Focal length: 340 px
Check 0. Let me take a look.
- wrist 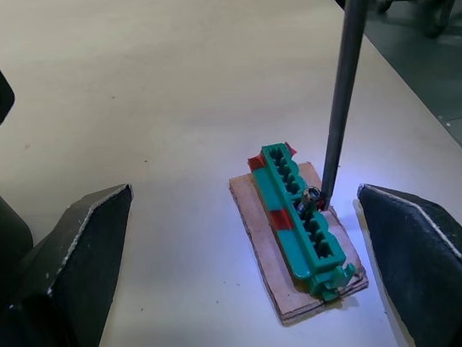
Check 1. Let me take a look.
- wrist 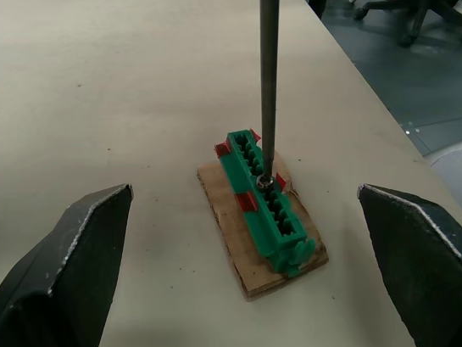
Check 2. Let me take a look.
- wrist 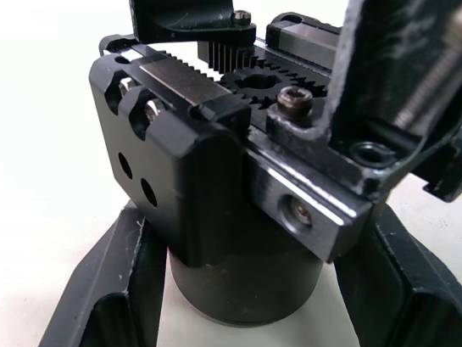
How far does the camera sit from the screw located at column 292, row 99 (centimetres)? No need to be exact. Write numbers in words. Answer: Six centimetres.
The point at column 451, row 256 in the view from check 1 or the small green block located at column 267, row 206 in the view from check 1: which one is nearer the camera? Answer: The point at column 451, row 256 in the view from check 1.
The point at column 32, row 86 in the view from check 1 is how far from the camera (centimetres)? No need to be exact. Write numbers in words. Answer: Fifteen centimetres.
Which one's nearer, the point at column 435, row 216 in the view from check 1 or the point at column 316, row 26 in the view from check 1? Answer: The point at column 435, row 216 in the view from check 1.
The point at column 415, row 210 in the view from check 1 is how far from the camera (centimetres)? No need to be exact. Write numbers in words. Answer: Eight centimetres.
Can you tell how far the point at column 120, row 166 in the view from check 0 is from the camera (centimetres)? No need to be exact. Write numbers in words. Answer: Twelve centimetres.
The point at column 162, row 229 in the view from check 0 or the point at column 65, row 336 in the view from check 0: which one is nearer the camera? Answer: The point at column 65, row 336 in the view from check 0.
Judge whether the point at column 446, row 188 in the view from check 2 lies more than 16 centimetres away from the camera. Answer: Nope.
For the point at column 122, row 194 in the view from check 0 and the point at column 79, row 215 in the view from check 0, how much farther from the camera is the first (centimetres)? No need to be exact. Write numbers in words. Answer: Two centimetres.
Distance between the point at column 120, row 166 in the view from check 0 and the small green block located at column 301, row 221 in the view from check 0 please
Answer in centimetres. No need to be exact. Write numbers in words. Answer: Seven centimetres.
